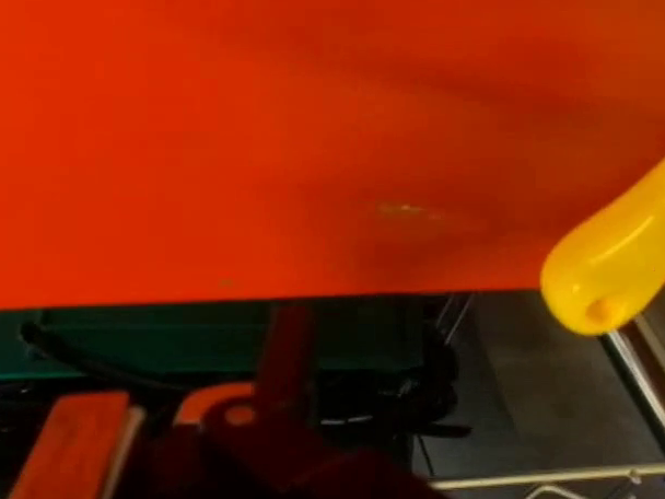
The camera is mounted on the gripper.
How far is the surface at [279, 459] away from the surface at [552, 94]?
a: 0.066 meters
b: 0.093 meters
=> b
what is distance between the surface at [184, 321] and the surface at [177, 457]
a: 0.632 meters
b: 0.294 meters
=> b
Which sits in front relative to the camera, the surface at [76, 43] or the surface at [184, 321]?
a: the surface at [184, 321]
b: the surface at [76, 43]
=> b
